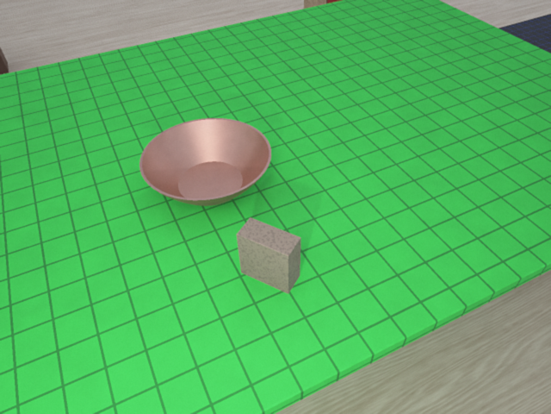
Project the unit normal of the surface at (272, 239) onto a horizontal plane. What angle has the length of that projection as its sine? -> About 0 deg
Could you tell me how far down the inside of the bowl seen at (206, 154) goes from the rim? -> About 6.7cm
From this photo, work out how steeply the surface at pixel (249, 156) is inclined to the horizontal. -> About 49 deg
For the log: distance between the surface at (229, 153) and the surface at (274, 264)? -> About 33.7cm
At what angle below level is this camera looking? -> About 45 deg
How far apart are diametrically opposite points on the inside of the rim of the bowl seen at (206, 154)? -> About 23.5cm
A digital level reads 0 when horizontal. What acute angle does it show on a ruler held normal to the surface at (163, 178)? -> About 41 deg
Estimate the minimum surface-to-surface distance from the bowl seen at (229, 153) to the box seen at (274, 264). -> About 8.6cm
